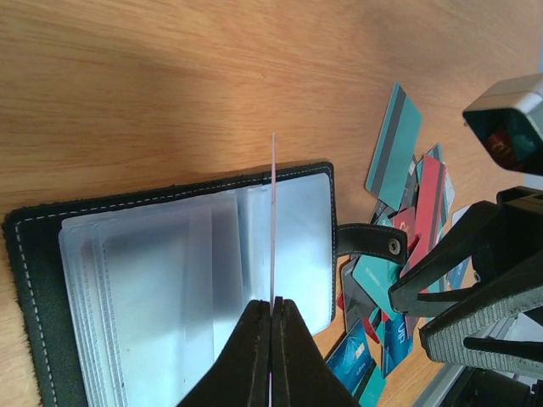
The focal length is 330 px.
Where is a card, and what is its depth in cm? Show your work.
Pixel: (389, 169)
Opposite edges: (381, 200), (408, 97)
Span in the image = √((408 − 381)² + (200 − 97)²) = 106 px
Real span ≈ 8.5 cm
Distance = focal length × real span / span in the image = 330 × 8.5 / 106 = 26.5 cm
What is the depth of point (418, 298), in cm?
18.4
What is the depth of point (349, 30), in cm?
19.8
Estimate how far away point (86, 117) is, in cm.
10.9
